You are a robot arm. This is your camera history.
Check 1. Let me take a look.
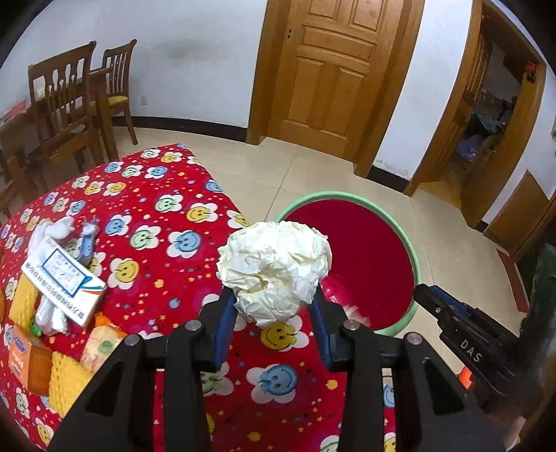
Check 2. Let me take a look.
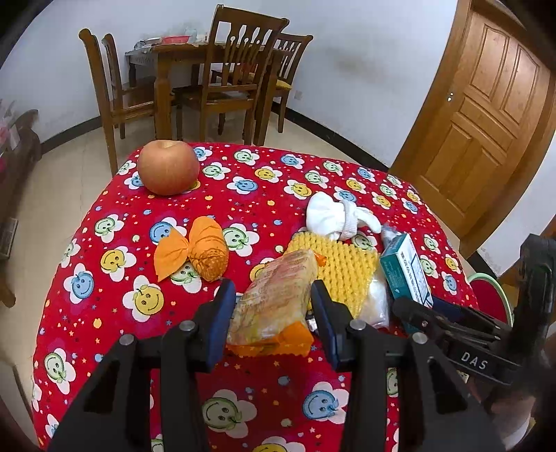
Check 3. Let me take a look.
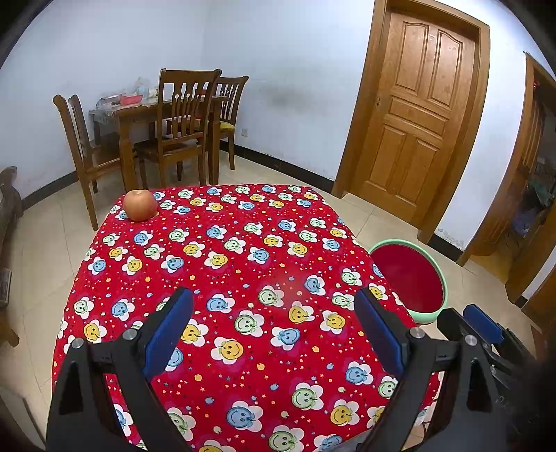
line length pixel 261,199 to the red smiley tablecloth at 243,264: 22 cm.
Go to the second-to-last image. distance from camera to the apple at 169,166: 20 cm.
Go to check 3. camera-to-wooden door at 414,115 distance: 129 cm.
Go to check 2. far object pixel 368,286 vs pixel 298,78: Pixel 298,78.
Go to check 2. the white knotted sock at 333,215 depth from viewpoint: 21 cm.
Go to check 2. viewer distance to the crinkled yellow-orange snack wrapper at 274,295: 11 cm.
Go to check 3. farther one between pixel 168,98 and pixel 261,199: Pixel 168,98.
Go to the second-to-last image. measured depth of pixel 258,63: 90 cm.
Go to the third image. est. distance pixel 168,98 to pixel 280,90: 112 cm.
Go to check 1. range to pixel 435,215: 138 cm.
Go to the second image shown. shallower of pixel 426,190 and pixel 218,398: Pixel 218,398.
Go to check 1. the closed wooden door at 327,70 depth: 120 cm.
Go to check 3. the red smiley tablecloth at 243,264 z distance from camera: 34 cm.
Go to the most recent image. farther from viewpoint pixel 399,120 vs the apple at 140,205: Pixel 399,120.
